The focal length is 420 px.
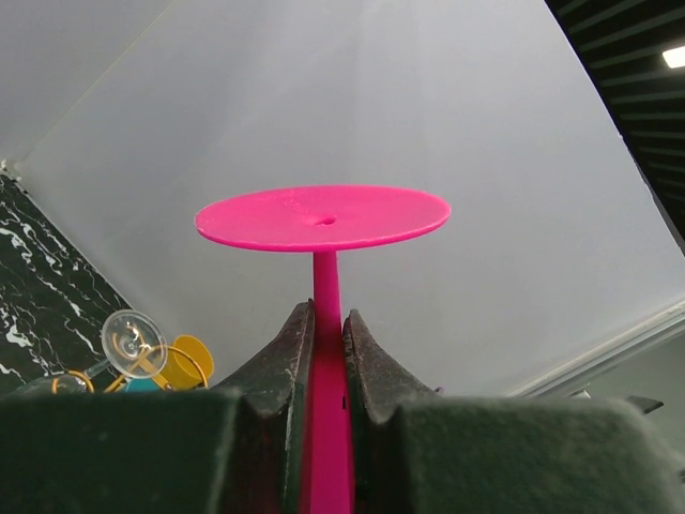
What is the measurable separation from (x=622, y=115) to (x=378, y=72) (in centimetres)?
318.8

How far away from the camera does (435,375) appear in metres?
0.898

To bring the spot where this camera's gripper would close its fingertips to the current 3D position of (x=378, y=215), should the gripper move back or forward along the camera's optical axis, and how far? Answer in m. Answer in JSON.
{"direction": "back", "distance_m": 0.019}

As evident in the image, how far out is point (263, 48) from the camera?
0.734 m

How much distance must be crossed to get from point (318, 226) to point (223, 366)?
90.9 cm

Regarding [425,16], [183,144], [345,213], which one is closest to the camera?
[345,213]

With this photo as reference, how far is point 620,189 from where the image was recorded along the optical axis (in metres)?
0.736

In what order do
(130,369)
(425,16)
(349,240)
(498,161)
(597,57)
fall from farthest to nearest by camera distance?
(597,57) → (498,161) → (425,16) → (130,369) → (349,240)

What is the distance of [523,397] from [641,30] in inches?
124.30

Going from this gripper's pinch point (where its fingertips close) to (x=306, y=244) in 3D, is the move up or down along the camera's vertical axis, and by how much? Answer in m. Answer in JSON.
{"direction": "up", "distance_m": 0.023}

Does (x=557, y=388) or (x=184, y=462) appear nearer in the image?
(x=184, y=462)

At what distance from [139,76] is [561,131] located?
0.774 m

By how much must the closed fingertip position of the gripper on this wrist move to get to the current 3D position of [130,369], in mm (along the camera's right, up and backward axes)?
(-183, -81, -228)

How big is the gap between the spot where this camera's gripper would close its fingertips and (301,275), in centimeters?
71.6

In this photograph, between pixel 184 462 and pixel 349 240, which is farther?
pixel 349 240

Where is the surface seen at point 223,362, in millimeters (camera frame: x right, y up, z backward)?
(-254, -234, -956)

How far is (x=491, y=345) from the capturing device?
86.1 cm

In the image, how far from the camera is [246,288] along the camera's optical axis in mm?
889

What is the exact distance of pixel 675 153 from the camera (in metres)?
2.878

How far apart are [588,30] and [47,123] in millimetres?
3139

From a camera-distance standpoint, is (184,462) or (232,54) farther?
(232,54)

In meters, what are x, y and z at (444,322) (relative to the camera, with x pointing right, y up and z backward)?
(0.224, -0.128, -0.855)

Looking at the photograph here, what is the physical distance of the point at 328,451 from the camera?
0.396 feet

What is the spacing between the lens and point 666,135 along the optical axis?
9.214ft

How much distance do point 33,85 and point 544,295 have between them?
100.2 centimetres

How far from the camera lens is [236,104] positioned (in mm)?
771

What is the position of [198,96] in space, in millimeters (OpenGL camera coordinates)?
(-254, 304, -780)
